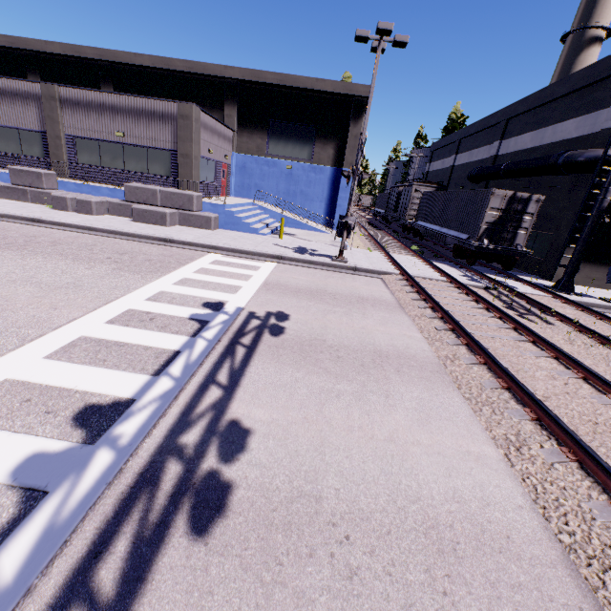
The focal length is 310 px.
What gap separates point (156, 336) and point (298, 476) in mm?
3982

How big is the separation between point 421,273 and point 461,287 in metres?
2.10

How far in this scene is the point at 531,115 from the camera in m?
20.8

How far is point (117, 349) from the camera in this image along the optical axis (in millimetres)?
5332

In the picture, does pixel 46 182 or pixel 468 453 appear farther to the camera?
pixel 46 182

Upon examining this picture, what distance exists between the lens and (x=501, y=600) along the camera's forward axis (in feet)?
8.57

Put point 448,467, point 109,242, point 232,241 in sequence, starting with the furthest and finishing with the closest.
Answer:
1. point 232,241
2. point 109,242
3. point 448,467

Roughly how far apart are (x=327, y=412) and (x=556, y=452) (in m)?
3.12

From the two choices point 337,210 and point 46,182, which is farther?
point 337,210

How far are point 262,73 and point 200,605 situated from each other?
2840cm

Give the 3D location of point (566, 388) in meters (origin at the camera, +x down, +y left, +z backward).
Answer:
(1.60, -5.07, -5.93)

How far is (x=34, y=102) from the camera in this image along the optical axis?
706 inches

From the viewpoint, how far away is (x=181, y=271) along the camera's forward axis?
10.1 m

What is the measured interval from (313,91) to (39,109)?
58.4ft

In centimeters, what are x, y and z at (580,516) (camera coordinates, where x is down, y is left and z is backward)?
(232, -303, -336)

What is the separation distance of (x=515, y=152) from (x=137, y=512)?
28456 millimetres

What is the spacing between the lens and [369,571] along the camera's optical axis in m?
2.68

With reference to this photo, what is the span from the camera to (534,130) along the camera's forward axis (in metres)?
20.2

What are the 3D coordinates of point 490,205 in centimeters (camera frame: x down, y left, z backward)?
(-501, -927, -1534)

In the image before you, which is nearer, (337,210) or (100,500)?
(100,500)

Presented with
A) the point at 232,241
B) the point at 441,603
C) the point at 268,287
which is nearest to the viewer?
the point at 441,603

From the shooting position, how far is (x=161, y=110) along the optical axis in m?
17.6

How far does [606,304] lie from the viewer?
13062mm
